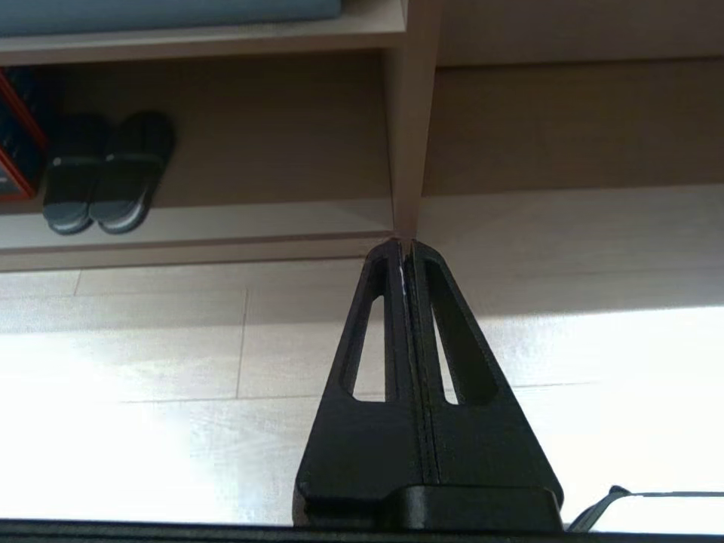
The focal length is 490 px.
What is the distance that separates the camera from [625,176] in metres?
0.949

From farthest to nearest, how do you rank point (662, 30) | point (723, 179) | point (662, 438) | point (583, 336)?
point (662, 30) > point (723, 179) > point (583, 336) > point (662, 438)

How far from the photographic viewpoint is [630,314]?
2.639ft

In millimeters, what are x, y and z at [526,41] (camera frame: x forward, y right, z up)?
(1060, 352, 495)

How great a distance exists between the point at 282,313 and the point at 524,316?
40.1 centimetres

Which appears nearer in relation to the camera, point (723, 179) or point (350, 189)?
point (350, 189)

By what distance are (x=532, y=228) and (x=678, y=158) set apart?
1.153 ft

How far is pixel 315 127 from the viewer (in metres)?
0.947

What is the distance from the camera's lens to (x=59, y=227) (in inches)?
32.43

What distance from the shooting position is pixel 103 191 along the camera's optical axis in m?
0.843

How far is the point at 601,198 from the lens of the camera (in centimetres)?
92.3

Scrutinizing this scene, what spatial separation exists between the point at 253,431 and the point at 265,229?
32.6 cm

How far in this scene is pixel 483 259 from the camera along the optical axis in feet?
2.853

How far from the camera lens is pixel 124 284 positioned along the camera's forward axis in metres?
0.867

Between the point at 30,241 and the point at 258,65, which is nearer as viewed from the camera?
the point at 30,241

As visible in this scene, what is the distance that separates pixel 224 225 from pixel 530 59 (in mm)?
768

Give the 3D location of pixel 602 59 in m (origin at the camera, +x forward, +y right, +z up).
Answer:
(1.102, 0.538, 0.473)

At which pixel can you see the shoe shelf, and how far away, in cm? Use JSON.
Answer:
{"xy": [269, 219], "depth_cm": 84.2}
